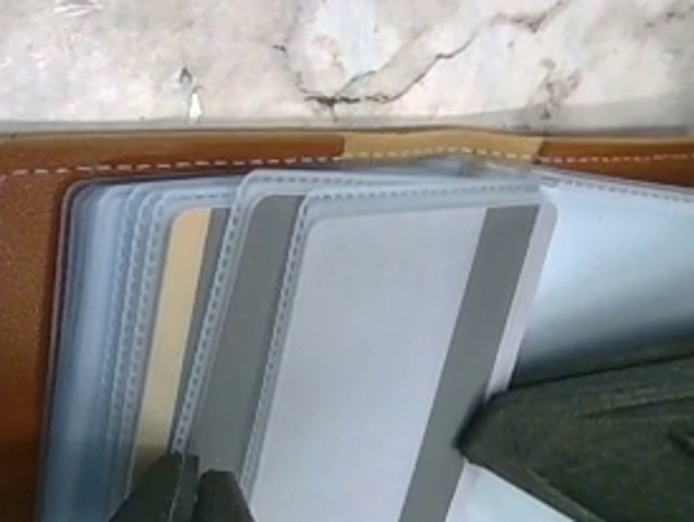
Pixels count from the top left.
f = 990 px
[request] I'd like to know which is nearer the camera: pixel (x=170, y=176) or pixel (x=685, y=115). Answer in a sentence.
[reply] That would be pixel (x=170, y=176).
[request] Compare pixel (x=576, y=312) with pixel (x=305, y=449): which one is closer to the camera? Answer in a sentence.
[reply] Pretty sure it's pixel (x=305, y=449).
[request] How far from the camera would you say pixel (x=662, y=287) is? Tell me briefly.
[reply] Roughly 0.193 m.
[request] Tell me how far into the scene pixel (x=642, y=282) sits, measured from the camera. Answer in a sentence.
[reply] The depth is 0.190 m.
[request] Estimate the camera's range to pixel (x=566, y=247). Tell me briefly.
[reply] About 0.179 m from the camera.
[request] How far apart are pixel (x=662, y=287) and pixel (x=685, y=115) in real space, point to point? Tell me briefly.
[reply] ~0.045 m
